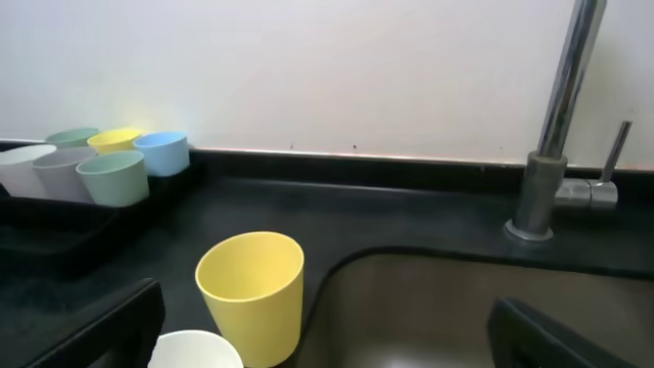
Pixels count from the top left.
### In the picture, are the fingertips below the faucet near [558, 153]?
yes

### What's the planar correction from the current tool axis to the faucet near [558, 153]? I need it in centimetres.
right by 24.7, down by 6.2

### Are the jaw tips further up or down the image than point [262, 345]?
up

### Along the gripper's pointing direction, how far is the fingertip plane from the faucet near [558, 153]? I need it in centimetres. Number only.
26.9

